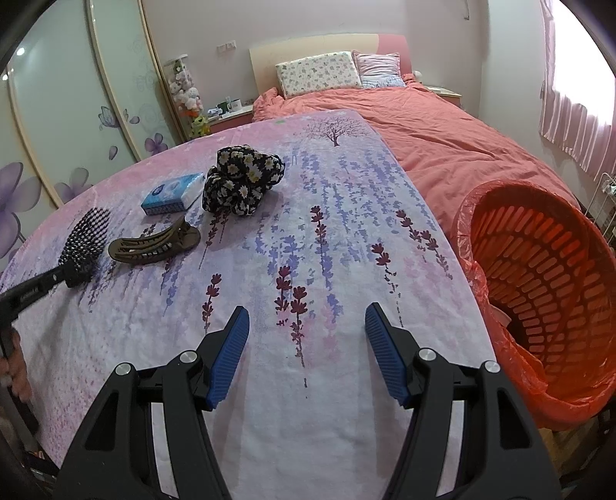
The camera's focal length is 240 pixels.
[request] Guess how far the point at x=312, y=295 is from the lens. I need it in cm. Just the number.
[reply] 13.9
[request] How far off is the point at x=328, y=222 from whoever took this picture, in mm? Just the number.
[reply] 180
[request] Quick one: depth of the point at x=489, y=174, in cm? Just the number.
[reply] 60.4
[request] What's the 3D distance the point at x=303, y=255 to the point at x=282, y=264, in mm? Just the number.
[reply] 15
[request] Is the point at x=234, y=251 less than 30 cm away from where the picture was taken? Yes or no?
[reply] yes
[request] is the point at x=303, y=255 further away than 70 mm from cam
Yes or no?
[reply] yes
